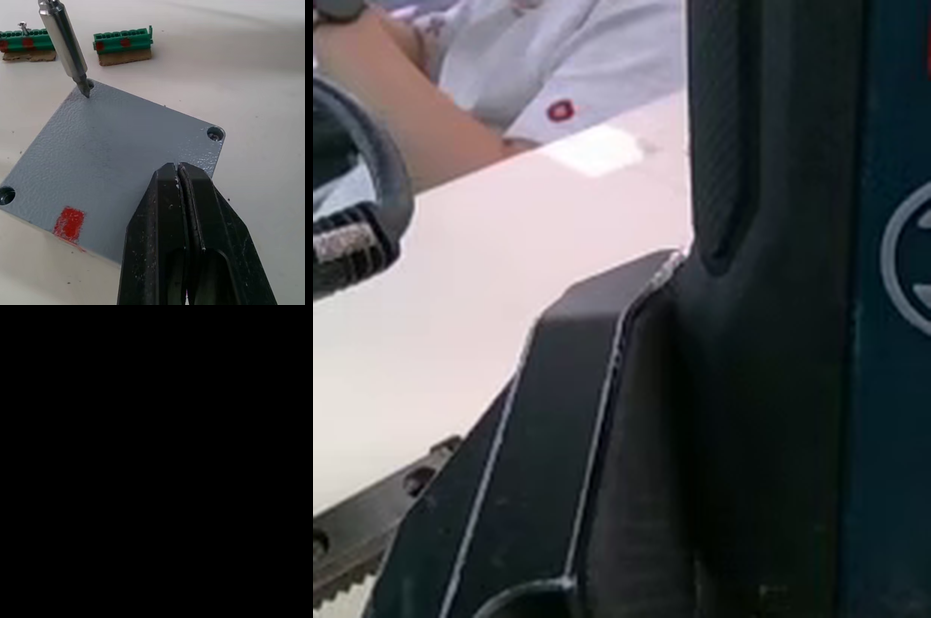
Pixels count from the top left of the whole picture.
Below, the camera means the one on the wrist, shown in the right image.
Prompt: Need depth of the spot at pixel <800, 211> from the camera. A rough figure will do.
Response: It's 72 mm away.

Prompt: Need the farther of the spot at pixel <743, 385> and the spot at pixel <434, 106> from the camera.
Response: Farther: the spot at pixel <434, 106>

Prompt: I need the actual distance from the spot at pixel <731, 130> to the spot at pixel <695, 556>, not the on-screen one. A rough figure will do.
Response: Estimated: 39 mm.

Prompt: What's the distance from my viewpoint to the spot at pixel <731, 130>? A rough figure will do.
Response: About 73 mm from the camera.

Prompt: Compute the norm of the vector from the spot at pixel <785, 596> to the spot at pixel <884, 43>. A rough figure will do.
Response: Best guess: 43 mm.

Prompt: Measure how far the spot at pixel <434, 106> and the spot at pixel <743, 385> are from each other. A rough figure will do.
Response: It's about 897 mm.

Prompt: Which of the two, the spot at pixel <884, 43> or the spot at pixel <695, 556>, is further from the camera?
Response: The spot at pixel <695, 556> is more distant.

